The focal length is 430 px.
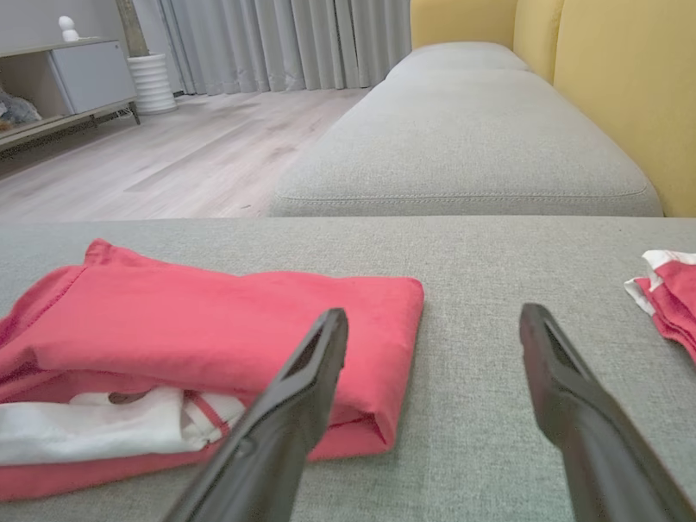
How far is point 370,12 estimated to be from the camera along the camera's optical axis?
3287 millimetres

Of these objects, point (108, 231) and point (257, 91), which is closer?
point (108, 231)

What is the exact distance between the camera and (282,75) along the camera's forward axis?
3.653 m

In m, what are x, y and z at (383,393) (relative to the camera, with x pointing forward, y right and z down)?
(0.164, 0.014, 0.052)

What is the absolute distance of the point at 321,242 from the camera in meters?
0.363

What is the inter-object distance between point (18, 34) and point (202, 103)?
1.154m

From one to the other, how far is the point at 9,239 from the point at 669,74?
82.1 centimetres

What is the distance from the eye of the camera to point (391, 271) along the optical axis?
0.979 ft

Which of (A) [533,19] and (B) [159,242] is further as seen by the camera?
(A) [533,19]

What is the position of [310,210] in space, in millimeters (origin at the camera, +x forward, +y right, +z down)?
(593, -47, -66)

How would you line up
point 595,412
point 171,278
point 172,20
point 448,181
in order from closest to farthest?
point 595,412
point 171,278
point 448,181
point 172,20

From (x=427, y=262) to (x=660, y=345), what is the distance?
158mm

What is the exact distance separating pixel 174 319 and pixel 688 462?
0.755 ft

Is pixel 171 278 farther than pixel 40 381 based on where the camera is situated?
Yes

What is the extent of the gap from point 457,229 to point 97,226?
36.6cm

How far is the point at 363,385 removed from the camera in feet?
0.542

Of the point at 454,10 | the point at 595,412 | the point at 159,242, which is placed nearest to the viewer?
the point at 595,412

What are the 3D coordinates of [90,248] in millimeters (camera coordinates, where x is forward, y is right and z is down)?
(303, -162, -7)

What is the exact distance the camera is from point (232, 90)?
3.803 meters

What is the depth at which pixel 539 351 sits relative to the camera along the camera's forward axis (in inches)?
3.37

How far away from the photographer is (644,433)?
0.158 meters

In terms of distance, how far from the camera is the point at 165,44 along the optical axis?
3682mm

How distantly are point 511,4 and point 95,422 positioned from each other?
2.748 metres
